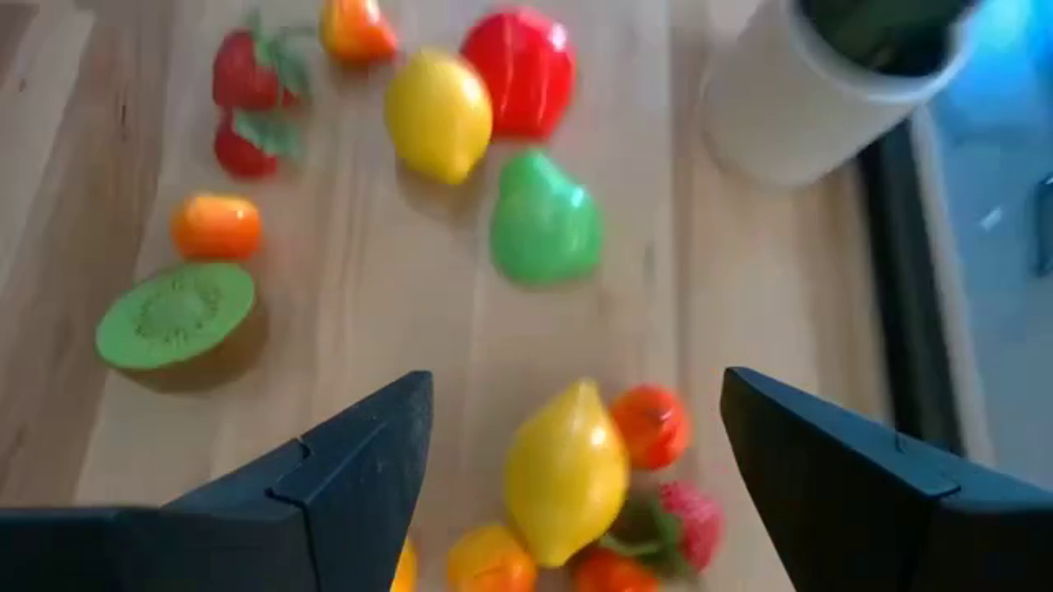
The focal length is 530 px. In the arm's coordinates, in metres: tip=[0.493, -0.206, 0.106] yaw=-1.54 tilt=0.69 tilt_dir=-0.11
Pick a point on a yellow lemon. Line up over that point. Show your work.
Yellow lemon: at (563, 469)
Going straight down, the gripper lands at: (539, 422)
Error right in the image ~ 0.008 m
Error up in the image ~ -0.015 m
Image right, in the arm's axes = (cos(yaw), sin(yaw)) = (cos(-1.54), sin(-1.54)) = (0.031, -1.000)
Image up, in the arm's axes = (-sin(yaw), cos(yaw)) = (1.000, 0.031)
Move = error right * image right + error up * image up = 0.008 * (0.031, -1.000) + (-0.015) * (1.000, 0.031) = (-0.015, -0.008) m
Goal = tip + move = (0.493, -0.206) + (-0.015, -0.008) = (0.478, -0.214) m
Distance to move = sqrt((-0.015)**2 + (-0.008)**2) = 0.017 m
Lined up before moving (within 0.02 m)? 0.017 < 0.02, so yes
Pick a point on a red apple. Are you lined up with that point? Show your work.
Red apple: at (522, 71)
Going straight down, the gripper lands at: (539, 422)
Error right in the image ~ -0.007 m
Error up in the image ~ 0.148 m
Image right, in the arm's axes = (cos(yaw), sin(yaw)) = (cos(-1.54), sin(-1.54)) = (0.031, -1.000)
Image up, in the arm's axes = (-sin(yaw), cos(yaw)) = (1.000, 0.031)
Move = error right * image right + error up * image up = -0.007 * (0.031, -1.000) + 0.148 * (1.000, 0.031) = (0.148, 0.012) m
Goal = tip + move = (0.493, -0.206) + (0.148, 0.012) = (0.641, -0.194) m
Distance to move = sqrt(0.148**2 + 0.012**2) = 0.148 m
Lined up (within 0.02 m)? 0.148 >= 0.02, so no
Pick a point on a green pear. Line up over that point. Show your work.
Green pear: at (547, 222)
Going straight down, the gripper lands at: (539, 422)
Error right in the image ~ 0.003 m
Error up in the image ~ 0.081 m
Image right, in the arm's axes = (cos(yaw), sin(yaw)) = (cos(-1.54), sin(-1.54)) = (0.031, -1.000)
Image up, in the arm's axes = (-sin(yaw), cos(yaw)) = (1.000, 0.031)
Move = error right * image right + error up * image up = 0.003 * (0.031, -1.000) + 0.081 * (1.000, 0.031) = (0.081, 0.000) m
Goal = tip + move = (0.493, -0.206) + (0.081, 0.000) = (0.574, -0.206) m
Distance to move = sqrt(0.081**2 + 0.000**2) = 0.081 m
Lined up before moving (within 0.02 m)? 0.081 >= 0.02, so no
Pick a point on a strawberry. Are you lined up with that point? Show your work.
Strawberry: at (683, 525)
Going straight down, the gripper lands at: (539, 422)
Error right in the image ~ 0.051 m
Error up in the image ~ -0.034 m
Image right, in the arm's axes = (cos(yaw), sin(yaw)) = (cos(-1.54), sin(-1.54)) = (0.031, -1.000)
Image up, in the arm's axes = (-sin(yaw), cos(yaw)) = (1.000, 0.031)
Move = error right * image right + error up * image up = 0.051 * (0.031, -1.000) + (-0.034) * (1.000, 0.031) = (-0.032, -0.052) m
Goal = tip + move = (0.493, -0.206) + (-0.032, -0.052) = (0.461, -0.258) m
Distance to move = sqrt((-0.032)**2 + (-0.052)**2) = 0.061 m
Lined up (within 0.02 m)? 0.061 >= 0.02, so no
